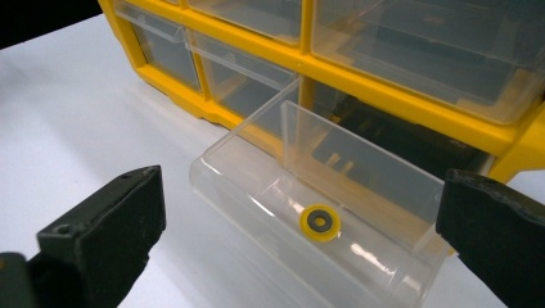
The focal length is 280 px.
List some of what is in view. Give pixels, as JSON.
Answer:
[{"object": "small yellow ring", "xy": [320, 222]}, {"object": "clear drawer", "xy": [321, 193]}]

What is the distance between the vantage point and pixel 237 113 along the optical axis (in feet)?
0.934

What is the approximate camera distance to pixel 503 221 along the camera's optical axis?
61 mm

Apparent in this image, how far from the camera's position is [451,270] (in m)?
0.204

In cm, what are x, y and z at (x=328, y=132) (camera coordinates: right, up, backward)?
(3.5, 1.3, -17.4)

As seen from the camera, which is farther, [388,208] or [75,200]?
[75,200]

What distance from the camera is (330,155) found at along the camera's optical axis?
0.621 ft

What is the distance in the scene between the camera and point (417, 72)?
0.469 ft

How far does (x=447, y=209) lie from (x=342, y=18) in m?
0.117

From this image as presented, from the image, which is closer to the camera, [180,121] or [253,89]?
[253,89]

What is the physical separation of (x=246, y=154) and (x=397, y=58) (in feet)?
0.340

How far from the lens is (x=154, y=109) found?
336 millimetres

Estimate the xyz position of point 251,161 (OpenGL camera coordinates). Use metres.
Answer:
(-0.014, -0.005, -0.193)

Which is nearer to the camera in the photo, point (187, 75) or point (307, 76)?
point (307, 76)

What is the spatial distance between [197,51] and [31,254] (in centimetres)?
21.3

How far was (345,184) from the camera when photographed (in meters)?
0.205

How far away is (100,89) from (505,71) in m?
0.414

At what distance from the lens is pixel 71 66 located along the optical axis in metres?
0.409
